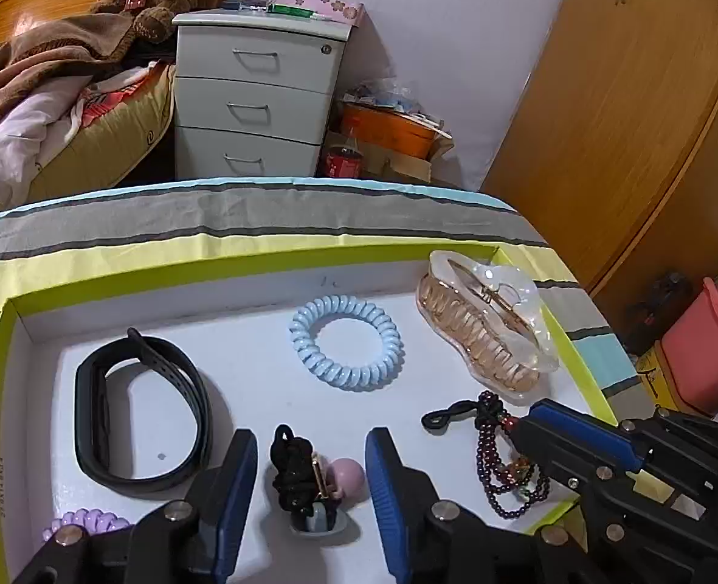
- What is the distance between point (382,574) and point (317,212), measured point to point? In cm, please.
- 22 cm
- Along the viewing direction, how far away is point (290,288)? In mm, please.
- 184 mm
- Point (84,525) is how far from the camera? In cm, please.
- 8 cm
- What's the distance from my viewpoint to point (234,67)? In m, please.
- 0.72 m
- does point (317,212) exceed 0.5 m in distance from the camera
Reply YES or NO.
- NO
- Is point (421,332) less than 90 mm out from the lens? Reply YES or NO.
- NO
